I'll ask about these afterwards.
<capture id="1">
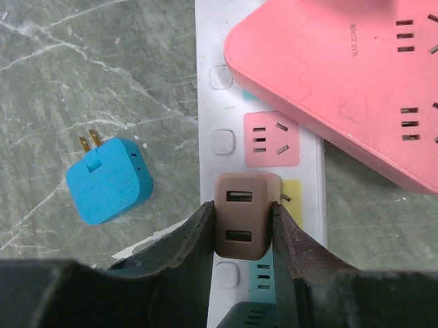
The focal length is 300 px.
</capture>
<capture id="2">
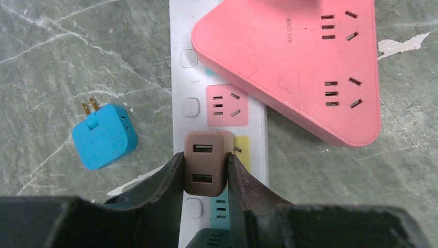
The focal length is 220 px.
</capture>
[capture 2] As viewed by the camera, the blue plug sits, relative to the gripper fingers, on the left.
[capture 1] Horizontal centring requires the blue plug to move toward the right.
